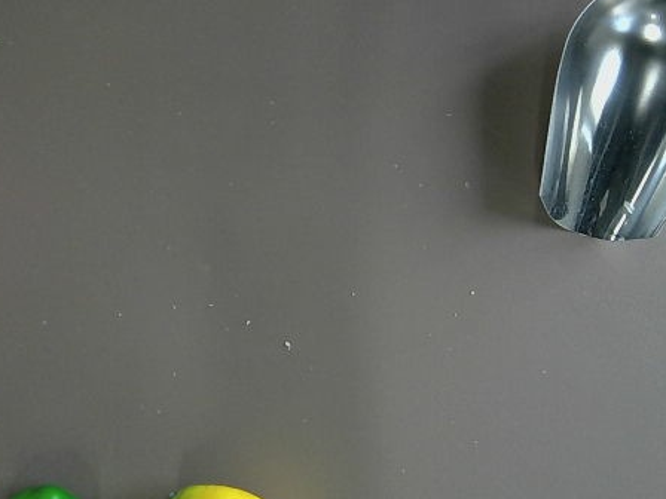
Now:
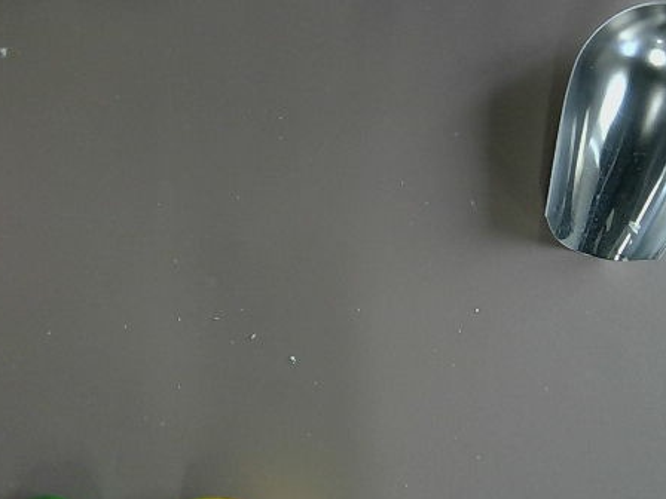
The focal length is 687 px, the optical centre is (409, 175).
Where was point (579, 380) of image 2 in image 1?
[577, 363]
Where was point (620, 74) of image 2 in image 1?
[614, 51]
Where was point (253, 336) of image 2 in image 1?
[248, 322]
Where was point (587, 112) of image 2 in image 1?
[581, 89]
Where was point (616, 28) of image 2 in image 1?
[609, 3]
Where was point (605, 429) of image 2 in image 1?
[605, 412]
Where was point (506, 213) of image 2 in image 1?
[501, 194]
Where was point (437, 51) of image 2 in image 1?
[429, 31]
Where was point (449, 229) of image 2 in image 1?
[444, 211]
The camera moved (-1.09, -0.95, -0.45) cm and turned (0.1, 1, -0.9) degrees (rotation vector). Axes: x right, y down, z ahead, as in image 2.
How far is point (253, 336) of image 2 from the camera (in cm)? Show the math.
Same point in image 1: (248, 322)
Lens distortion: small
With the camera's turn undone = (248, 322) rotated by (-0.1, -1, 0.9) degrees = (233, 321)
Shift in x = 233 - 253 = -20 px
Pixels from centre = 233 - 409 = -176 px
Depth = (focal length * move right - pixels from centre * move ahead) / shift = (687 * (-1.09) - (-176) * (-0.45)) / (-20) = (-748.83 - 79.2) / (-20) = -828.03 / (-20) = 41.4 cm
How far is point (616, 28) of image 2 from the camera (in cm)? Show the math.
Same point in image 1: (609, 3)
Lens distortion: small
With the camera's turn undone = (609, 3) rotated by (-0.1, -1, 0.9) degrees = (599, 8)
Shift in y = 8 - 28 = -20 px
Pixels from centre = 8 - 175 = -167 px
Depth = (focal length * move down - pixels from centre * move ahead) / shift = (687 * (-0.95) - (-167) * (-0.45)) / (-20) = (-652.65 - 75.15) / (-20) = -727.8 / (-20) = 36.4 cm
